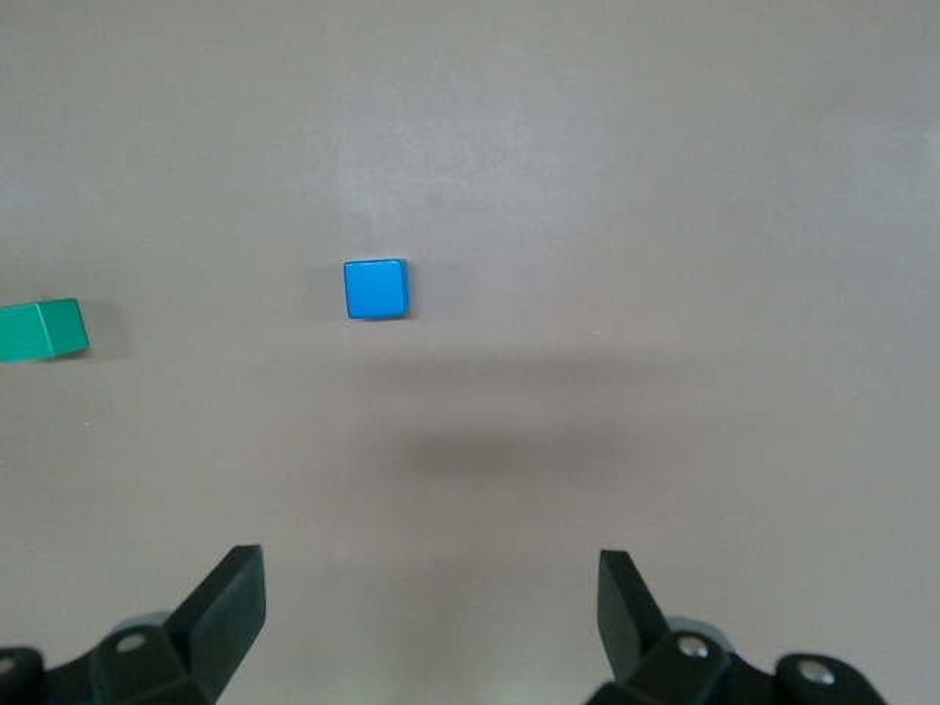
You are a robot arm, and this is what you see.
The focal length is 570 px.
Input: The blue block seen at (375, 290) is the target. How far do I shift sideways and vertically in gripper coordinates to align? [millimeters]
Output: The gripper should go 72 millimeters left and 77 millimeters up.
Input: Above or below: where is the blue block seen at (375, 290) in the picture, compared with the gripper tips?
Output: The blue block seen at (375, 290) appears above the gripper tips in the picture.
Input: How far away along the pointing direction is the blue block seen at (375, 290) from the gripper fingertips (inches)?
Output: That'd be 13.6 inches.
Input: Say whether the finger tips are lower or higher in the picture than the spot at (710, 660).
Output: In the picture, the finger tips appear higher than the spot at (710, 660).
